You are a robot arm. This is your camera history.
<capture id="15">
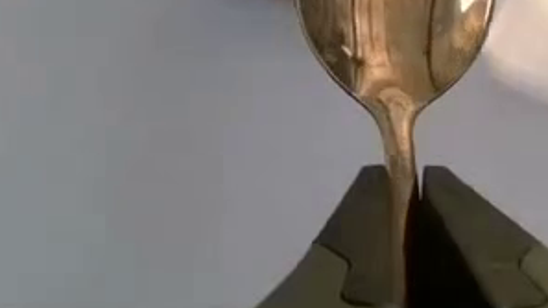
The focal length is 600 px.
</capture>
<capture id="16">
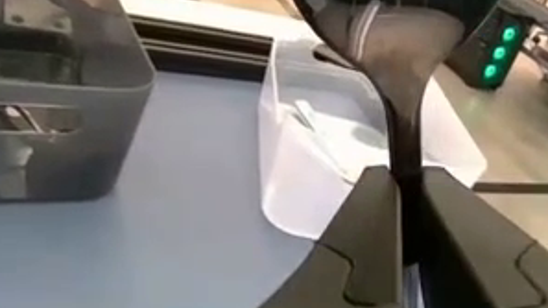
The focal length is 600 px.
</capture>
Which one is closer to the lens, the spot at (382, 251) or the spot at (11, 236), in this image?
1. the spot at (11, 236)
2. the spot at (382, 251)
2
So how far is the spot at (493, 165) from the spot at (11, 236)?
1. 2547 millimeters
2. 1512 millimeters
1
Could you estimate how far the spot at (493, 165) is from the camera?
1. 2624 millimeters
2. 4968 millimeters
1
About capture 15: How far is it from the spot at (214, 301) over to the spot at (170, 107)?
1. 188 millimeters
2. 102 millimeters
2
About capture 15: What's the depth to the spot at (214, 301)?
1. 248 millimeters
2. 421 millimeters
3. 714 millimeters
1
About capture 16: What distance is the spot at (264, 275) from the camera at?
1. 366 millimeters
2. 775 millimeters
1
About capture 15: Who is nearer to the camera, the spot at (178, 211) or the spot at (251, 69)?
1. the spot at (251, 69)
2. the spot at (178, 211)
2
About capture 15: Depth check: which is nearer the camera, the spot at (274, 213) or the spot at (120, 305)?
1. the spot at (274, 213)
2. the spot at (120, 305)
2
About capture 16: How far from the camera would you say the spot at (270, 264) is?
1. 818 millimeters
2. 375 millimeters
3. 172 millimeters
2
